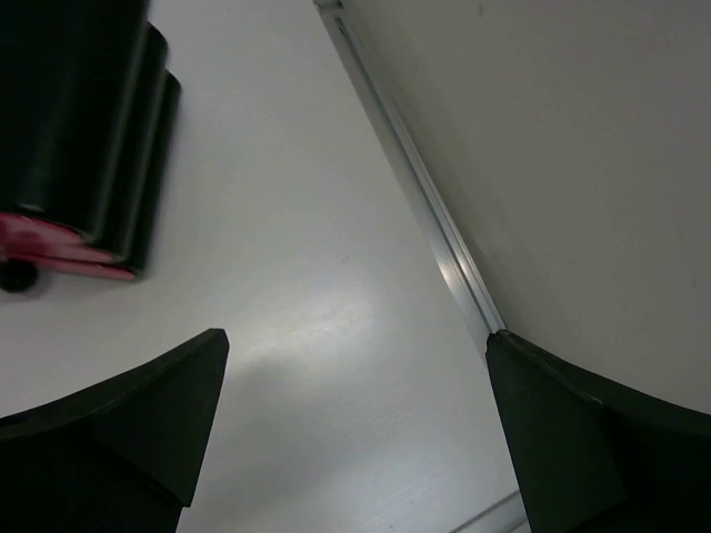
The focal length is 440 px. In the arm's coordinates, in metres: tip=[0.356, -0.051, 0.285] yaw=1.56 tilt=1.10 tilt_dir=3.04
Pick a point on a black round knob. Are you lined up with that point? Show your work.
Black round knob: at (18, 274)
Where the gripper would land, going straight down: (306, 363)
Gap right in the picture ≈ -0.242 m
Gap up in the picture ≈ 0.071 m
Picture right, in the arm's axes = (cos(yaw), sin(yaw)) = (cos(1.56), sin(1.56)) = (0.011, 1.000)
Picture up, in the arm's axes = (-sin(yaw), cos(yaw)) = (-1.000, 0.011)
Move = gap right × picture right + gap up × picture up = -0.242 × (0.011, 1.000) + 0.071 × (-1.000, 0.011) = (-0.074, -0.241) m
Target = tip + move = (0.356, -0.051) + (-0.074, -0.241) = (0.282, -0.292) m
Length of the move = √((-0.074)² + (-0.241)²) = 0.252 m
Lined up (within 0.02 m)? 0.252 ≥ 0.02, so no
